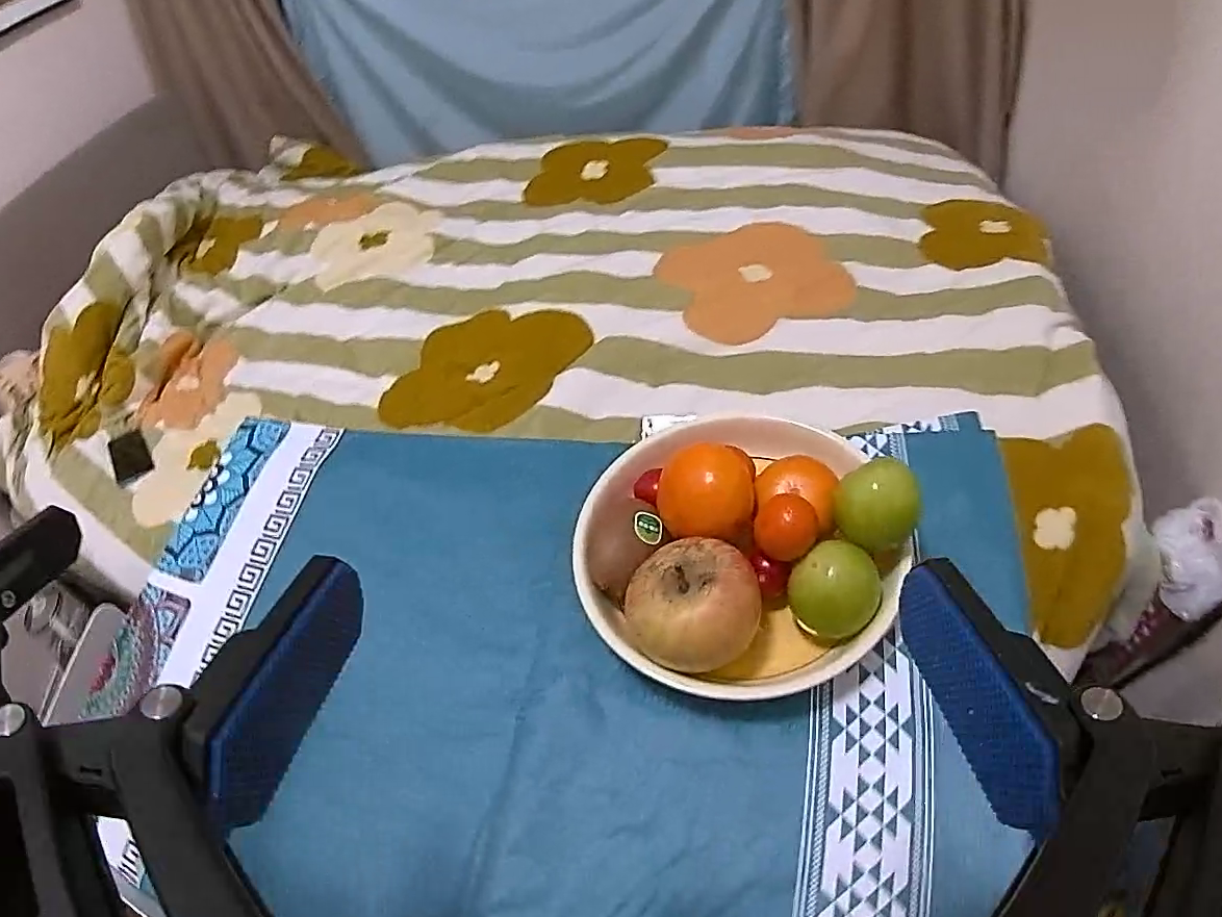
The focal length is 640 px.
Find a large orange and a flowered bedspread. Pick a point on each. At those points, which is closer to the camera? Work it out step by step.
Large orange: at (704, 498), depth ≈ 34.7 cm
Flowered bedspread: at (819, 277), depth ≈ 88.8 cm
Depths: 34.7 < 88.8
Answer: large orange
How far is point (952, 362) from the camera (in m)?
0.718
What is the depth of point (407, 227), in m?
1.153
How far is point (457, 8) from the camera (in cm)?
136.9
